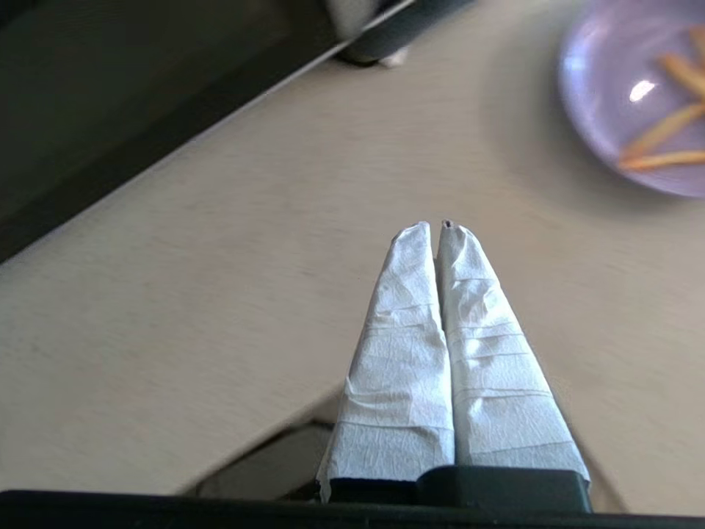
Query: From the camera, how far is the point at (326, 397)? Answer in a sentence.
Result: Its depth is about 0.357m.
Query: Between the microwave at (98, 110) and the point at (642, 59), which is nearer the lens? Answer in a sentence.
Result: The microwave at (98, 110) is closest.
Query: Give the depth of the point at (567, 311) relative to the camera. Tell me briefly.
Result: About 0.350m from the camera.
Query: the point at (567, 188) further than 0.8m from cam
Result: No
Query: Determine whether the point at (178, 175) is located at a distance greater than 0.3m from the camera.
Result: Yes
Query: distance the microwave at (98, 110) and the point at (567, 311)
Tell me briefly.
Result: Approximately 0.343m.
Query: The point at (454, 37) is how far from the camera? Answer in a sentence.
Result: It's roughly 0.393m from the lens.
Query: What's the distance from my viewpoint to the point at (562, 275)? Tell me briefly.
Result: Roughly 0.354m from the viewpoint.
